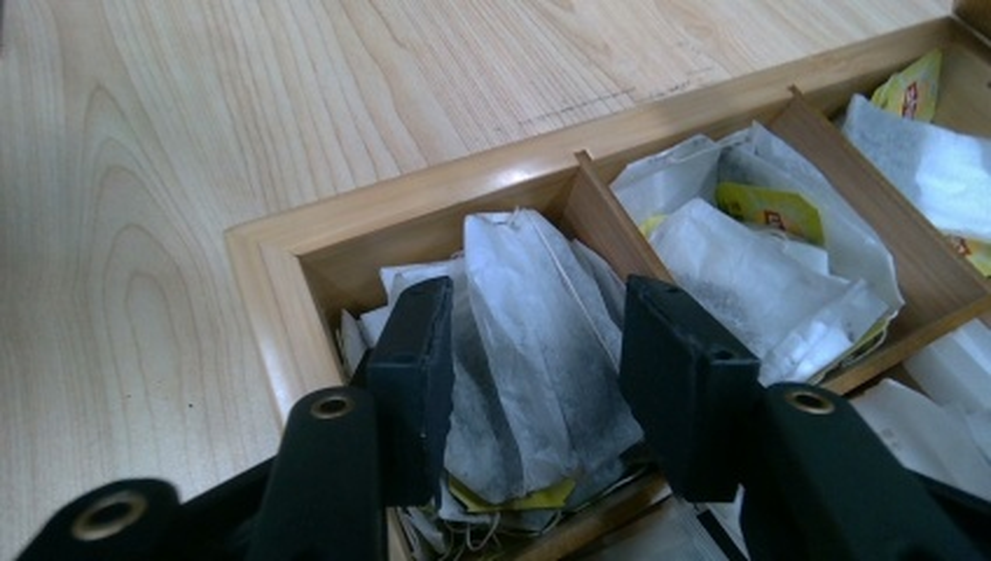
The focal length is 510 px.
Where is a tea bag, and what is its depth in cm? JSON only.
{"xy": [548, 330], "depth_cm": 10.5}
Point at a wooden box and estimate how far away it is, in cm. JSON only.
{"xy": [312, 251], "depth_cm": 10.1}
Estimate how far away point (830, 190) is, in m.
0.125
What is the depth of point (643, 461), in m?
0.090
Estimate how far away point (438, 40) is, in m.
0.245
